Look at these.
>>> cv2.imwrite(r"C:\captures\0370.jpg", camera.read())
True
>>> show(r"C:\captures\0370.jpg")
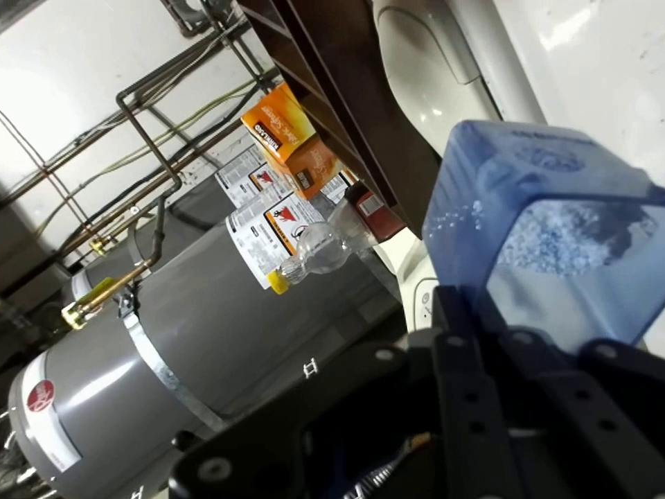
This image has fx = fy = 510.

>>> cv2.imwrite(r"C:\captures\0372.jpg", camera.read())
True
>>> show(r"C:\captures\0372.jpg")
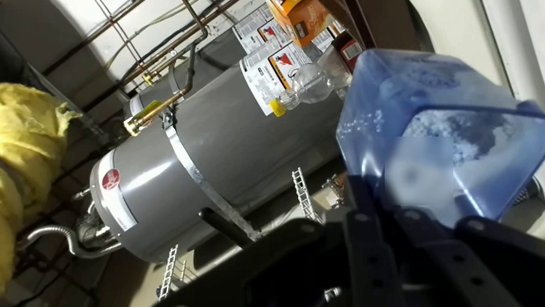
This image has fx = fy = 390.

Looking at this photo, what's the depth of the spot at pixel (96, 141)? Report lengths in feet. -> 7.0 feet
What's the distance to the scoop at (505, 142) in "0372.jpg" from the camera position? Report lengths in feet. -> 0.5 feet
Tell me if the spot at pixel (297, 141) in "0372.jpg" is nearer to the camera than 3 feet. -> No
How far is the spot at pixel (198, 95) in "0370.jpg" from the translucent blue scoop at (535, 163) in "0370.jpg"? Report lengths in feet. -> 7.1 feet
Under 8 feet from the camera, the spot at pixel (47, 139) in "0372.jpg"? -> Yes
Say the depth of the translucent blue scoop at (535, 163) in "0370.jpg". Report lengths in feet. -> 0.5 feet
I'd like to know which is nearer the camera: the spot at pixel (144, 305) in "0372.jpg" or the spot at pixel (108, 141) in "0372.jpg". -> The spot at pixel (144, 305) in "0372.jpg"
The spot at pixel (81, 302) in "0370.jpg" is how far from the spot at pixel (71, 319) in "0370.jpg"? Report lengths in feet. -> 0.3 feet
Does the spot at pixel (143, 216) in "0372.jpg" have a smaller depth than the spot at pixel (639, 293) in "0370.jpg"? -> No
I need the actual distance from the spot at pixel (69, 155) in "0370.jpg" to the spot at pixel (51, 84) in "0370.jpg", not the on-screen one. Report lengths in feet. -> 0.9 feet
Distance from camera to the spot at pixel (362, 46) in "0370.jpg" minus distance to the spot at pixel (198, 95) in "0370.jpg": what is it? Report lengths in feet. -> -5.6 feet
